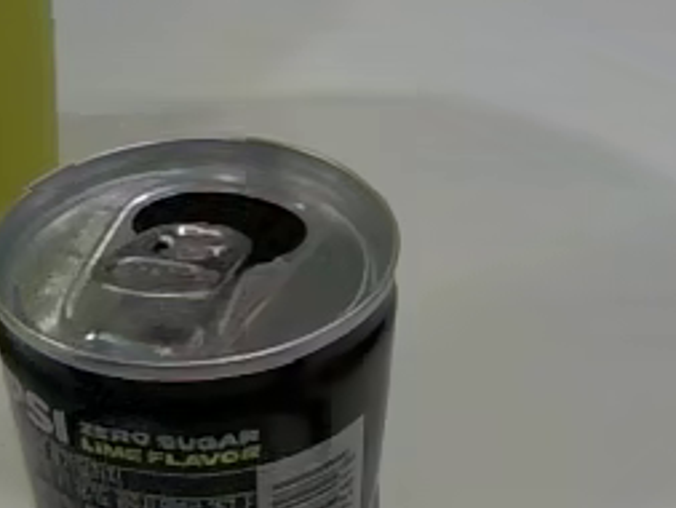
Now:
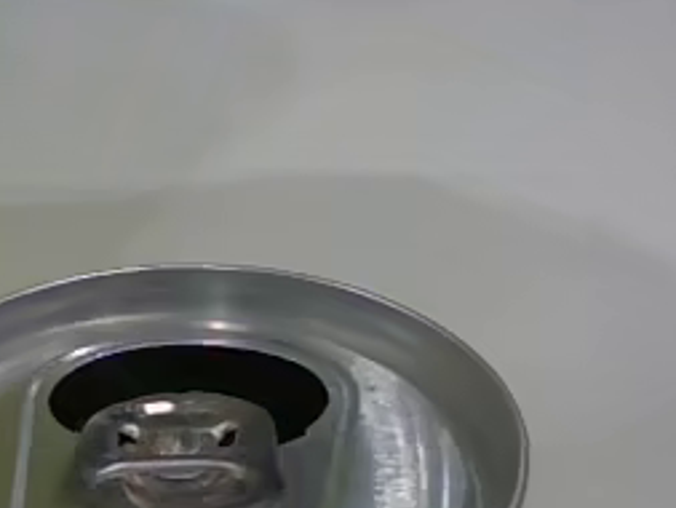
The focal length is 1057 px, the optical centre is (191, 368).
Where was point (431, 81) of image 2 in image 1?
[467, 10]
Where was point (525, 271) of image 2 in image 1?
[515, 171]
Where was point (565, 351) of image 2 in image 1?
[535, 234]
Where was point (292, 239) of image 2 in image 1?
[320, 142]
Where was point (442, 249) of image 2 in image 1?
[447, 153]
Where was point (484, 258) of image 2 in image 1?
[483, 159]
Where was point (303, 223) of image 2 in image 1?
[331, 129]
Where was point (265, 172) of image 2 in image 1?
[306, 87]
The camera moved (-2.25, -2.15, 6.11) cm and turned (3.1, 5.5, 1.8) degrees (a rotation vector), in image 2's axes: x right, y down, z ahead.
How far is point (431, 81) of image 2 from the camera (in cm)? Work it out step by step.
Same point in image 1: (467, 10)
Lens distortion: small
Without the rotation = (467, 10) rotated by (-3.1, -5.5, -1.8) degrees = (347, 72)
Disparity in x = 347 - 431 = -84 px
Pixels from centre = 347 - 191 = 156 px
Depth = (focal length × move right - pixels from centre × move ahead) / disparity = (1057 × (-2.25) - 156 × 6.11) / (-84) = (-2378.25 - 953.16) / (-84) = -3331.41 / (-84) = 39.7 cm
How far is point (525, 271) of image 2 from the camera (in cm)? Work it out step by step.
Same point in image 1: (515, 171)
Lens distortion: small
Without the rotation = (515, 171) rotated by (-3.1, -5.5, -1.8) degrees = (399, 225)
Disparity in x = 399 - 525 = -126 px
Pixels from centre = 399 - 191 = 208 px
Depth = (focal length × move right - pixels from centre × move ahead) / disparity = (1057 × (-2.25) - 208 × 6.11) / (-126) = (-2378.25 - 1270.88) / (-126) = -3649.13 / (-126) = 29.0 cm
